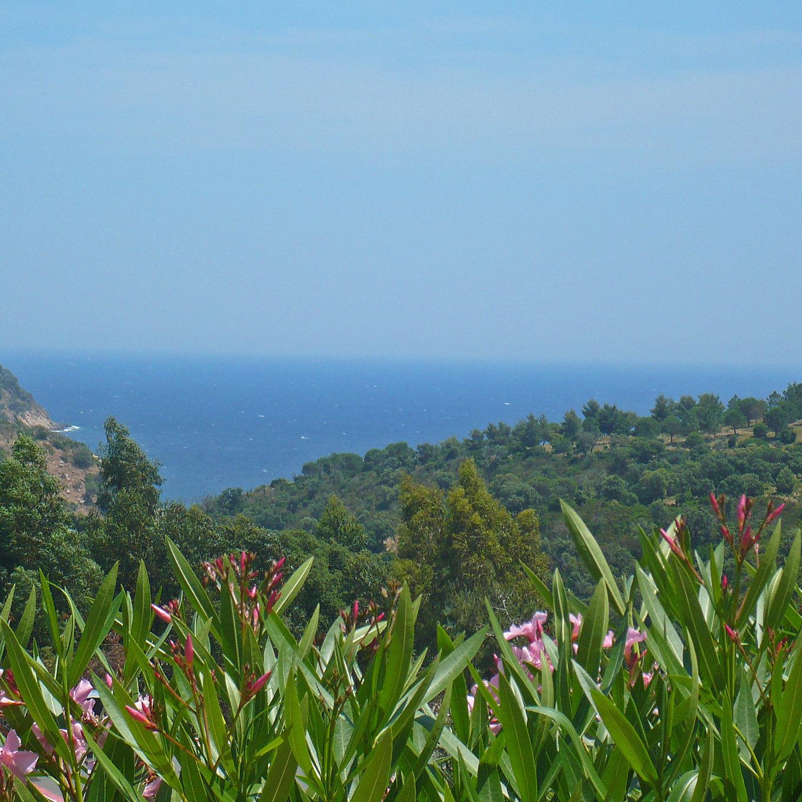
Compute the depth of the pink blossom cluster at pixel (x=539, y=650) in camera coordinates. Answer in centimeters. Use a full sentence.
Relative to the camera, the pink blossom cluster at pixel (x=539, y=650) sits at a depth of 104.2 cm.
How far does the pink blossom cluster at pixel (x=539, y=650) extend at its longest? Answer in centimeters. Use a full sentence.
The longest measurement of the pink blossom cluster at pixel (x=539, y=650) is around 15.9 cm.
